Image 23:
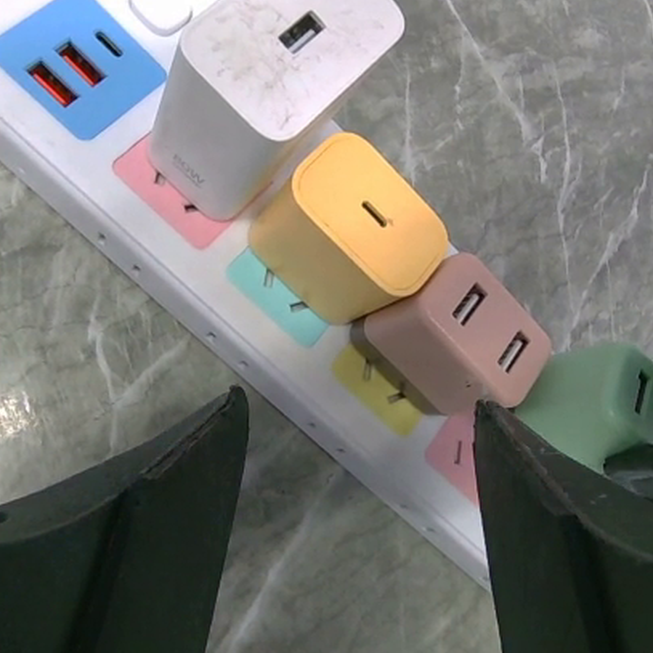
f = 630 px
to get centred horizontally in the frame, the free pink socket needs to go right.
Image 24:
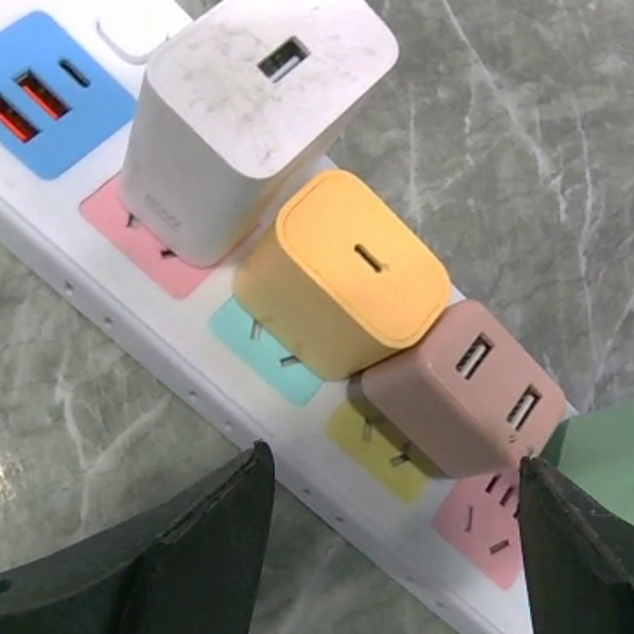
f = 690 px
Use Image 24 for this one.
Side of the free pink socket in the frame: right.
